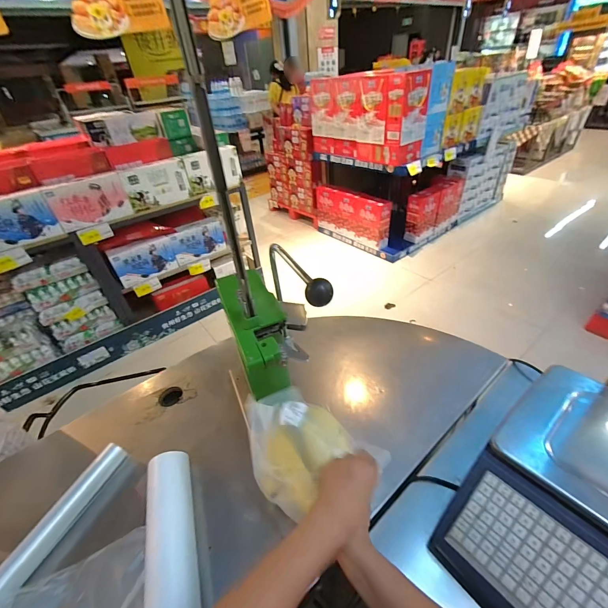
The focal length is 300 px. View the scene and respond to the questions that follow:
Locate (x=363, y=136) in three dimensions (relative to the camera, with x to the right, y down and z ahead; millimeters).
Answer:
(477, -1359, 2442)

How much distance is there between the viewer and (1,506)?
70.9cm

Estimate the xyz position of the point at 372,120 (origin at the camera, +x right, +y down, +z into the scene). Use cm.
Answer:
(52.7, -140.6, 230.9)

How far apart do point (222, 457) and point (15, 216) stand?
1624 mm

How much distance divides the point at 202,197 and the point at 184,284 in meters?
0.62

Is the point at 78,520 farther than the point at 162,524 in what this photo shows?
Yes

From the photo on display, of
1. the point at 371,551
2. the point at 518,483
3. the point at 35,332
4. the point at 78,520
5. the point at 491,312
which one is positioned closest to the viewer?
the point at 371,551

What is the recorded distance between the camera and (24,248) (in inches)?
57.66

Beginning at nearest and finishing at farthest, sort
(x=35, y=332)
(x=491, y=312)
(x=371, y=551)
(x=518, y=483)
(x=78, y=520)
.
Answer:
(x=371, y=551), (x=518, y=483), (x=78, y=520), (x=35, y=332), (x=491, y=312)

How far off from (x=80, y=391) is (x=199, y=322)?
104.7cm

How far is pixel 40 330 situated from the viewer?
5.583ft

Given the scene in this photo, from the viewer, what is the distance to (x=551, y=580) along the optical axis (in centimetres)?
39.1

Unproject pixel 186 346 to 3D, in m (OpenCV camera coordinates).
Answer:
(-0.874, 0.316, 2.246)

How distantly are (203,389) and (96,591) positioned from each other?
37.9 centimetres

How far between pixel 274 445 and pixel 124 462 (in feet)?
1.12

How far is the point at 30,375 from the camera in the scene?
1.69 m

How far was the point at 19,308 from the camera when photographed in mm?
1781

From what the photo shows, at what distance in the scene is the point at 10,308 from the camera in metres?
1.77

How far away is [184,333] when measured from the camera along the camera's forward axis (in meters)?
2.24

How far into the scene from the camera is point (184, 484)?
0.54 metres

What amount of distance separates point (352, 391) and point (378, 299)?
182.3 centimetres

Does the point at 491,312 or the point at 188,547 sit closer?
the point at 188,547

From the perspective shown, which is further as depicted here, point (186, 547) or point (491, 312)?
point (491, 312)
